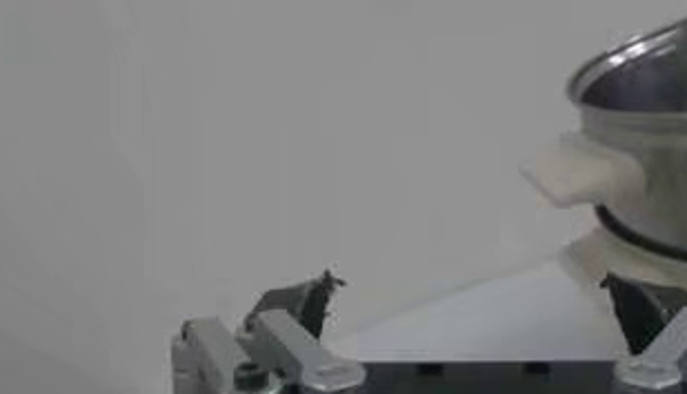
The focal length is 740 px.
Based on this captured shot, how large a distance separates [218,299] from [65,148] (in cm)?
18.6

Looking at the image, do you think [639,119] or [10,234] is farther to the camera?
[10,234]

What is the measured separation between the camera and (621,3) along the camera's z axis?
2.199 feet

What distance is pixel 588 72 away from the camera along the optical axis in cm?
42.0

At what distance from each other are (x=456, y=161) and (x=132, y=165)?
0.942 feet

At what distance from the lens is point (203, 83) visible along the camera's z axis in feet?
2.10

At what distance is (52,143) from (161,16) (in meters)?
0.14

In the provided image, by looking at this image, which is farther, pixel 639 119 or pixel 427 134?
pixel 427 134

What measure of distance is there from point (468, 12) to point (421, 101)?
0.09 meters

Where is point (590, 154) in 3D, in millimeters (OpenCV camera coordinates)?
(123, -21, 353)

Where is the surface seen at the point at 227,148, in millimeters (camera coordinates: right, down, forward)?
(-99, -44, 657)

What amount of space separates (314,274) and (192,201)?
129 millimetres

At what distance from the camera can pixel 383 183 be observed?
680mm

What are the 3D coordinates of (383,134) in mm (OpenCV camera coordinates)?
(38, -57, 669)

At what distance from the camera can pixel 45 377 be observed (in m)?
0.69

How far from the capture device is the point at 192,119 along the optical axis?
2.124 feet

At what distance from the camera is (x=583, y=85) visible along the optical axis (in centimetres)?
40.8

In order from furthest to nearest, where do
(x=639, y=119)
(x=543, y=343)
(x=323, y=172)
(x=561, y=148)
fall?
(x=323, y=172) → (x=543, y=343) → (x=561, y=148) → (x=639, y=119)

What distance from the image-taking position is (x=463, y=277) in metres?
0.71

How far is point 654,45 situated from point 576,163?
0.16 meters

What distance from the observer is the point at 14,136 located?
0.64 meters

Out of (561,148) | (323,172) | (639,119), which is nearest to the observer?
(639,119)

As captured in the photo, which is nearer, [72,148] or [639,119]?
[639,119]
